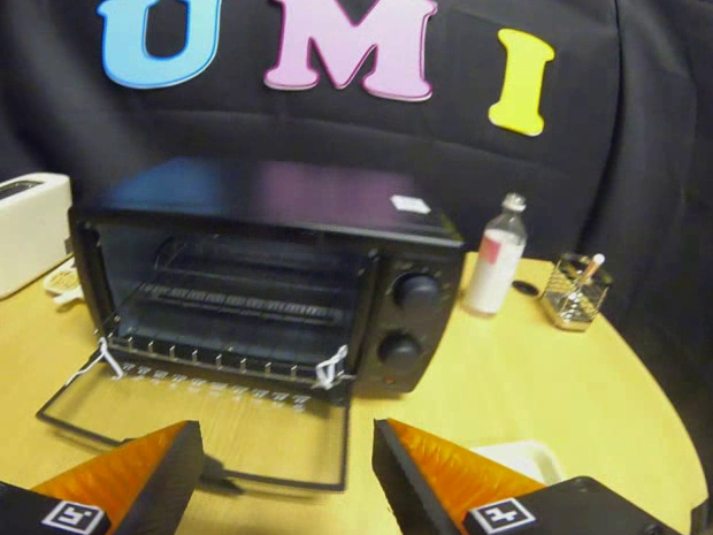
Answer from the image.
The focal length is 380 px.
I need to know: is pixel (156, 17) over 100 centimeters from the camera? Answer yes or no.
No.
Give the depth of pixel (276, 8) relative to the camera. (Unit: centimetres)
Approximately 59.6 centimeters.
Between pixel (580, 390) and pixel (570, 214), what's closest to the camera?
Pixel (580, 390).
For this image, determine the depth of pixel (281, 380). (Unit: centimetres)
Approximately 31.8 centimeters.
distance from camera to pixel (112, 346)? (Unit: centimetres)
Approximately 28.8 centimeters.
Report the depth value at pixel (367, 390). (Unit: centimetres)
Approximately 36.1 centimeters.
